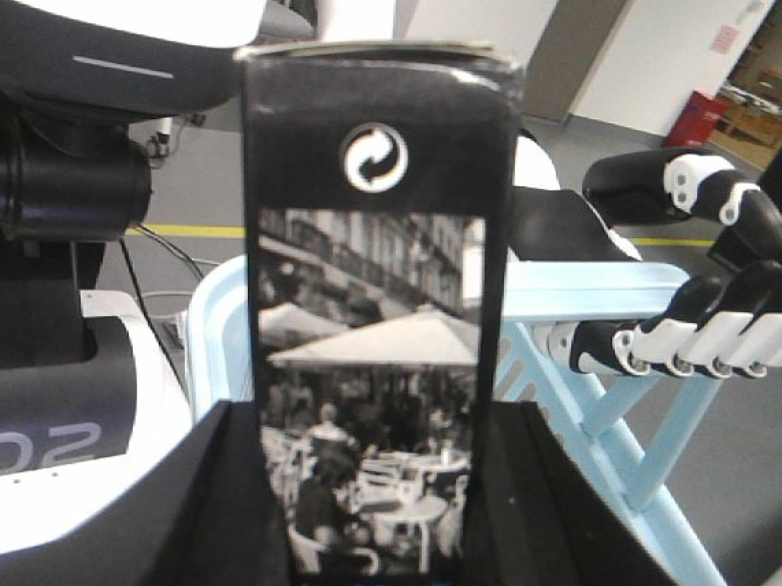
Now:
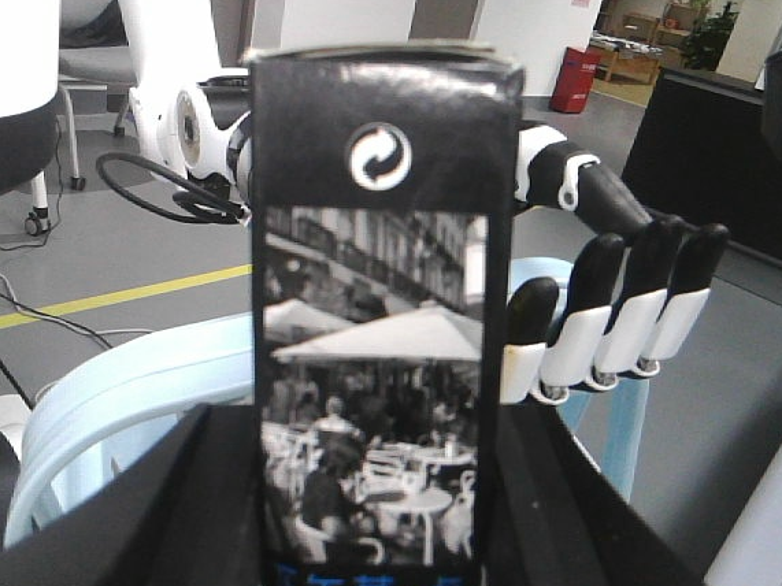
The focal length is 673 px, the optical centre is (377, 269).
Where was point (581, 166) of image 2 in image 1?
[745, 191]
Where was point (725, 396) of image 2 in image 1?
[774, 473]
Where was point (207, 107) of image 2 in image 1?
hidden
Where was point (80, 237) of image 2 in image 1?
[190, 169]
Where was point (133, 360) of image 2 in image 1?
hidden
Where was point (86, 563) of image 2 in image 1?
on the gripper
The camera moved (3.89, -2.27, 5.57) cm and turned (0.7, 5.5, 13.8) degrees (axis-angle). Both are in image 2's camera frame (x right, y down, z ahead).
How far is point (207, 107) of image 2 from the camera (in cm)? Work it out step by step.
In image 1: hidden, so can't triangulate
Estimated depth ≈ 32.5 cm
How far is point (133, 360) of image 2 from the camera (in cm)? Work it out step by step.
In image 1: hidden, so can't triangulate
Estimated depth ≈ 23.1 cm
